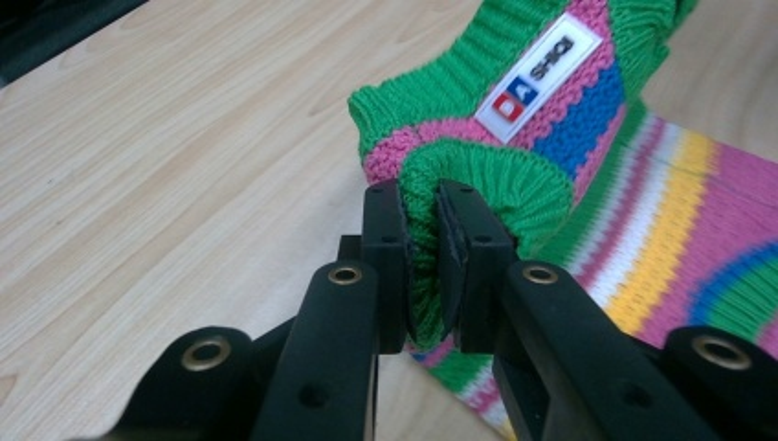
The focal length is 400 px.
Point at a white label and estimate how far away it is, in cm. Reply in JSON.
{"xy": [567, 41], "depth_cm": 10.7}
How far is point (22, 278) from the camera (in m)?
0.179
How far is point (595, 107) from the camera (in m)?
0.118
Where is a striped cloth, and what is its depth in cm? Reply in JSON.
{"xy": [665, 243], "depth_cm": 16.3}
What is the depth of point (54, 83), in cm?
24.7
